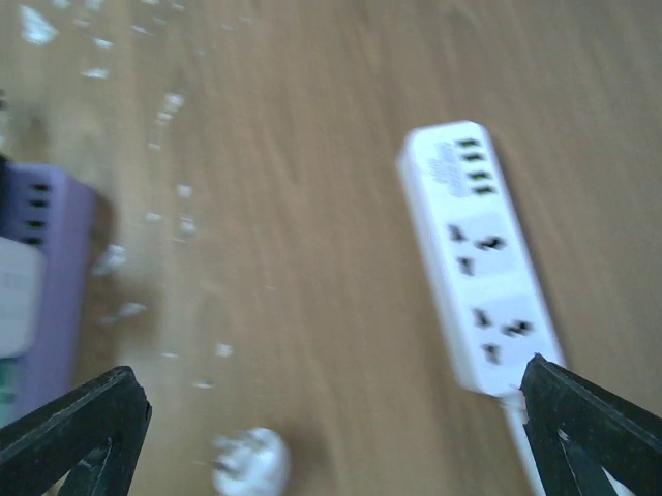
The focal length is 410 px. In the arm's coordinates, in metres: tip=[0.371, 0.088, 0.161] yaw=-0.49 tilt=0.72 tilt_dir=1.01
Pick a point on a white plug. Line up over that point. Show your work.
White plug: pixel (251, 465)
Where the gripper would land: (319, 369)
Gap right in the image ≈ -0.033 m
Gap up in the image ≈ -0.044 m
Image right, in the arm's axes = (cos(yaw), sin(yaw)) = (cos(-0.49), sin(-0.49)) = (0.882, -0.471)
Image up, in the arm's axes = (-sin(yaw), cos(yaw)) = (0.471, 0.882)
Move = gap right · image right + gap up · image up = -0.033 · (0.882, -0.471) + (-0.044) · (0.471, 0.882) = (-0.050, -0.023) m
Target = tip + move = (0.371, 0.088) + (-0.050, -0.023) = (0.321, 0.065) m
Distance to move = √((-0.050)² + (-0.023)²) = 0.055 m
Lined up before the move (within 0.02 m)? 0.055 ≥ 0.02, so no
